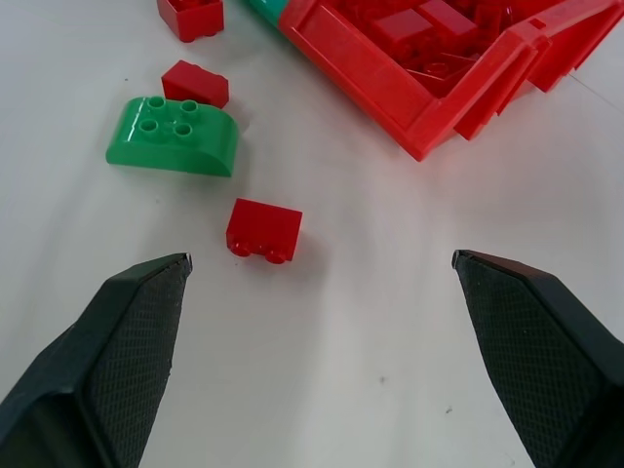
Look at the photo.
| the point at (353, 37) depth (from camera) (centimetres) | 20.7 |
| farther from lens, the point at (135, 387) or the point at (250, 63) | point at (250, 63) |
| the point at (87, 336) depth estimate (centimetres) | 6.2 |
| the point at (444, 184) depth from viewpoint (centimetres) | 22.2 |
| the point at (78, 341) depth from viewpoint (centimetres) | 6.1 |
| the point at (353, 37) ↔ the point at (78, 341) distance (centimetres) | 20.0 |
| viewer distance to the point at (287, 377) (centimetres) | 16.2 |
